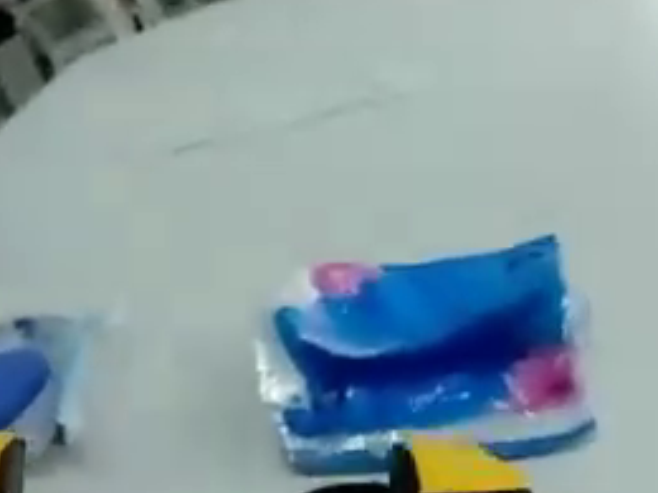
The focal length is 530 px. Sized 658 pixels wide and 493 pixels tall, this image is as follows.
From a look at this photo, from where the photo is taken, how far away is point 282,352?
22.7 cm

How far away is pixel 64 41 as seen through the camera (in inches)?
96.85

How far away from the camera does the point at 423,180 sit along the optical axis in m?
0.335

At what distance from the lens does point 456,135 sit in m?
0.361

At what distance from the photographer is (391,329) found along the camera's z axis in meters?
0.229

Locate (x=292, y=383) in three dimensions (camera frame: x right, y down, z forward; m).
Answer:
(-0.014, 0.058, 0.222)

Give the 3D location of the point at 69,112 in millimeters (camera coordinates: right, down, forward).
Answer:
(-397, -207, 739)

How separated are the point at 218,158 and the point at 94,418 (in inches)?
10.05

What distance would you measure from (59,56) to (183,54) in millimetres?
2303

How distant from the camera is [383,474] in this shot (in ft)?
0.658

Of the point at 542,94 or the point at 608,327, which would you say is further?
the point at 542,94

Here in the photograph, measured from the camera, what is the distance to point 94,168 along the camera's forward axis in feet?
1.729

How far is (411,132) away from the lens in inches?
15.01

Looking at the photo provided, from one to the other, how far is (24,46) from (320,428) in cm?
361.1

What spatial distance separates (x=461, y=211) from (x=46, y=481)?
0.882ft

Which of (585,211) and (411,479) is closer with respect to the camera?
(411,479)

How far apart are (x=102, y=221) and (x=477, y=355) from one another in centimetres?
33.8

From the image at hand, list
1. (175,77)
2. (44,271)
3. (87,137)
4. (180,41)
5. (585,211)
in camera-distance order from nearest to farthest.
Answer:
(585,211)
(44,271)
(87,137)
(175,77)
(180,41)

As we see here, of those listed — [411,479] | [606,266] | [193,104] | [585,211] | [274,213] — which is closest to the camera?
[411,479]

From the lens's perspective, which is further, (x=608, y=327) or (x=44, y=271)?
(x=44, y=271)

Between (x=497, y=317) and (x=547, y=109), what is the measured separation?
0.671ft

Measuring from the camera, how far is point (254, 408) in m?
0.242

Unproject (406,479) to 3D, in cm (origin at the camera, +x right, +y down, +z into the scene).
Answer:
(1.7, 4.6, 9.9)
